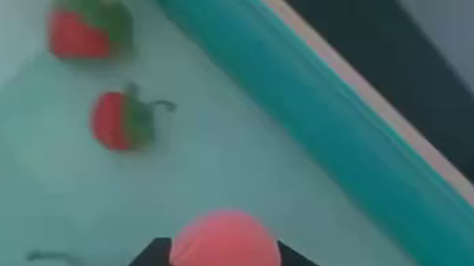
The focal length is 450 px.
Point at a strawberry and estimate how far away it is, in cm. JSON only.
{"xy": [122, 119], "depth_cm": 19.1}
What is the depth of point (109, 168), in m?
0.203
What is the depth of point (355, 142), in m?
0.162
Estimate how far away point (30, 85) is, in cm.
20.8
